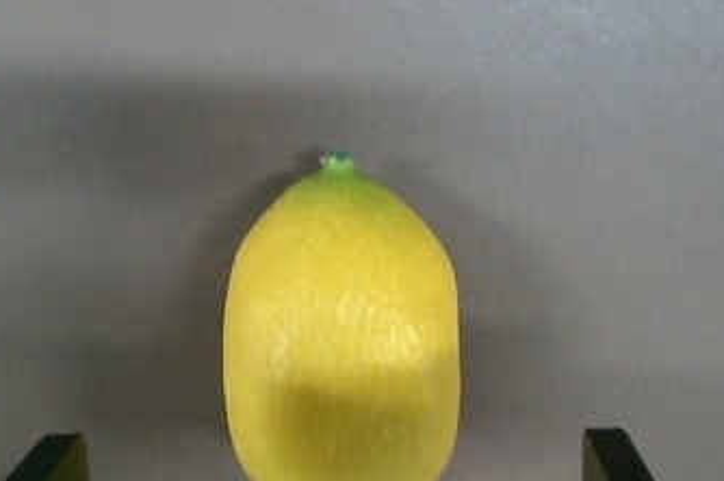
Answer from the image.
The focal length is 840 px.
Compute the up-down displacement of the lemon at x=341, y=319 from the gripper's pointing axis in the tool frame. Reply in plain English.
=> Measured in the wrist cam image, the lemon at x=341, y=319's vertical distance from the end effector's aim line is 0.017 m up.
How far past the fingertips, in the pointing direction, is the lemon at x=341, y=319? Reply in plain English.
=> The axial distance from the jaws to the lemon at x=341, y=319 is 0.023 m.
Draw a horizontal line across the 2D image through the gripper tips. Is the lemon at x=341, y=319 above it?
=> Yes.
